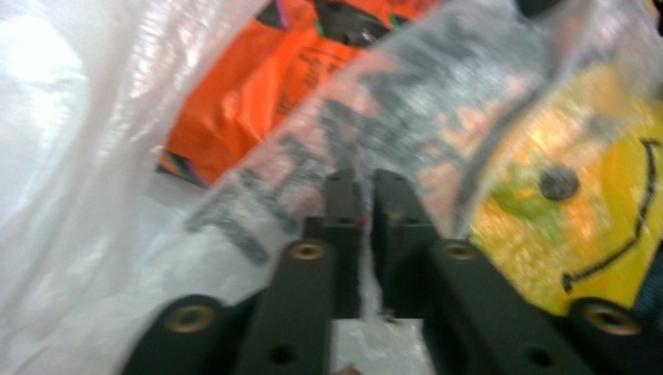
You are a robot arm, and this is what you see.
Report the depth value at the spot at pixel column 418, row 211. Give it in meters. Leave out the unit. 0.082
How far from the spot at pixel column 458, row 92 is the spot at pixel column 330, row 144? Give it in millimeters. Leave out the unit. 53
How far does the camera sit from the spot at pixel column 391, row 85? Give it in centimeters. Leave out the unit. 12.6
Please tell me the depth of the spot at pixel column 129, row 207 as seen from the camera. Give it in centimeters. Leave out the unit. 16.2
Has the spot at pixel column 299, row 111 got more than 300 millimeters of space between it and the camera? no
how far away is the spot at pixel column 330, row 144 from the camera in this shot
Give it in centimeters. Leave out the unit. 12.4
